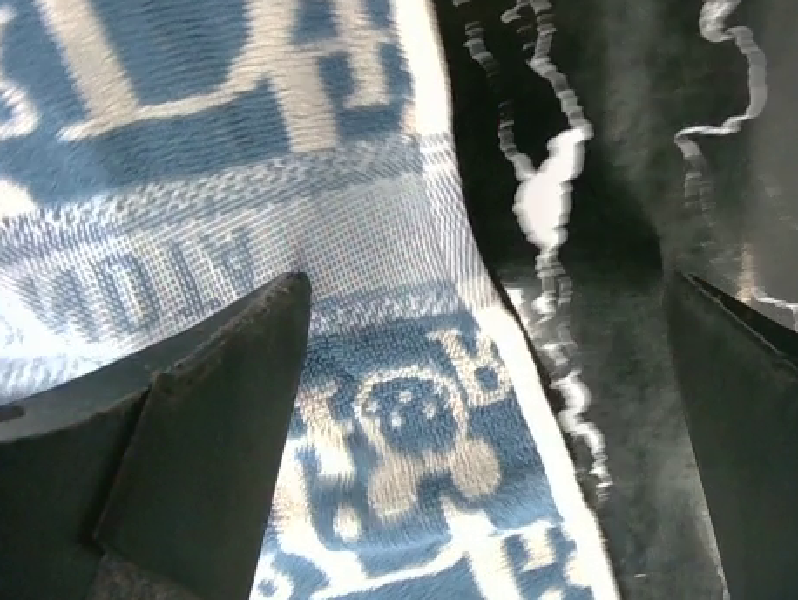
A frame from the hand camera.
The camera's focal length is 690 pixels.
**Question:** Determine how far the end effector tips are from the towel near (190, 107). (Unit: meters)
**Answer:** About 0.072 m straight-line.

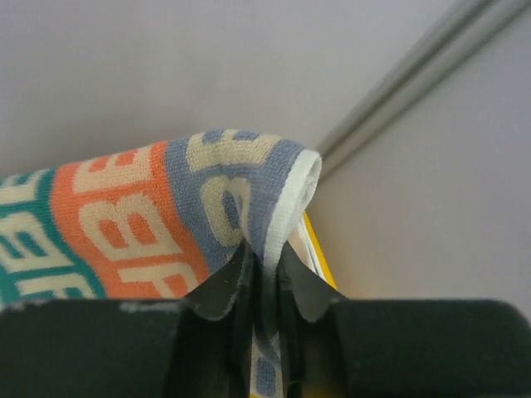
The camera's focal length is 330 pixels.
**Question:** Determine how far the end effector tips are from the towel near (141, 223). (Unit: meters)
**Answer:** About 0.062 m straight-line.

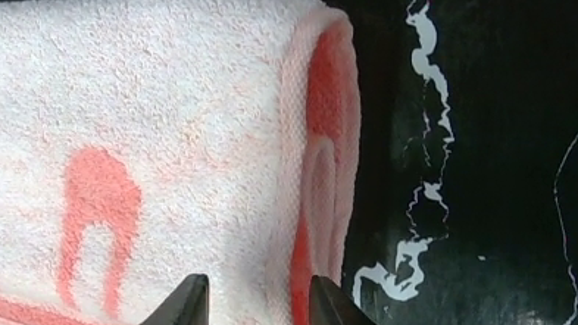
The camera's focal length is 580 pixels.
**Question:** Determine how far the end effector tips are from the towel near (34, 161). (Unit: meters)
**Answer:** About 0.103 m straight-line.

